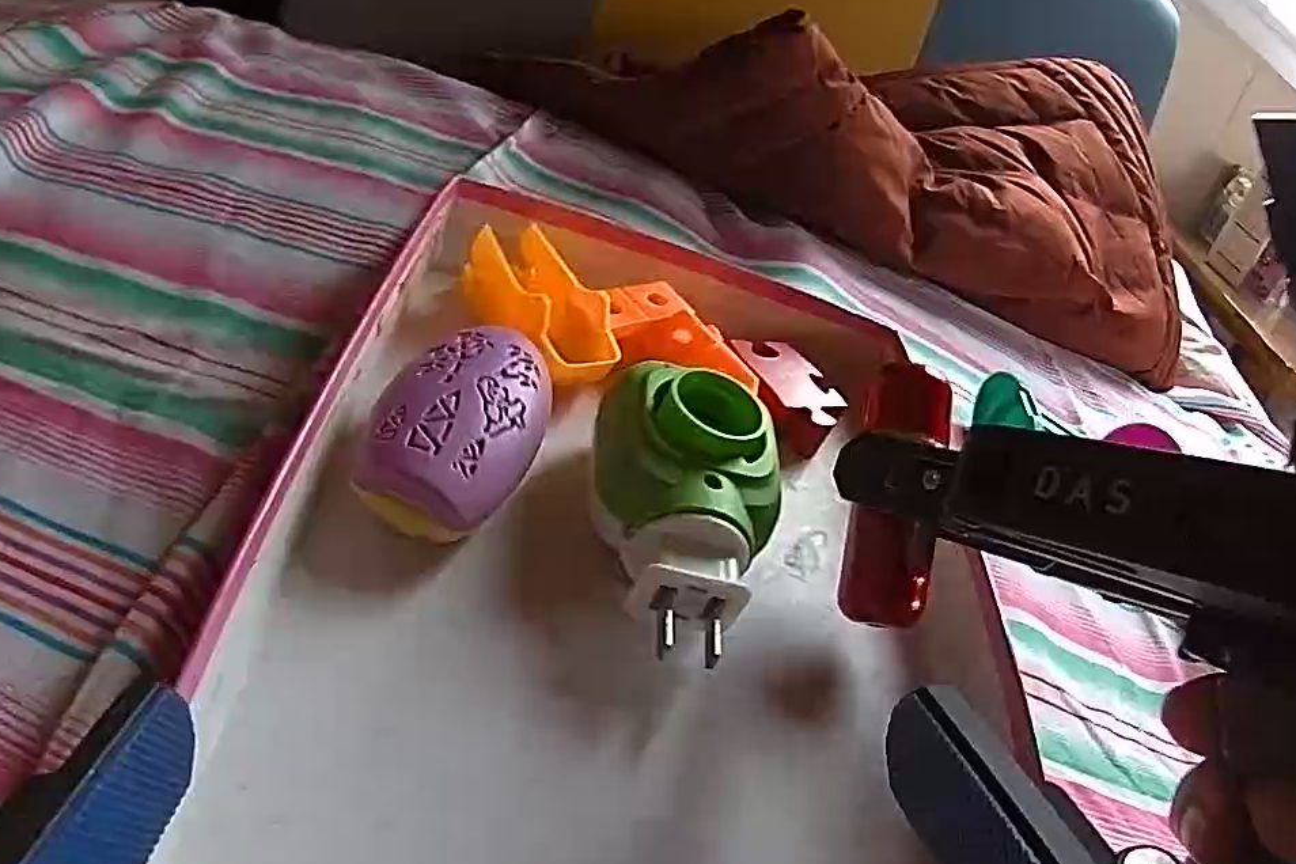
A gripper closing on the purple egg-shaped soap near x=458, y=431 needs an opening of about 4.3 cm.
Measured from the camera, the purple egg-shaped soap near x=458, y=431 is 20.6 cm away.
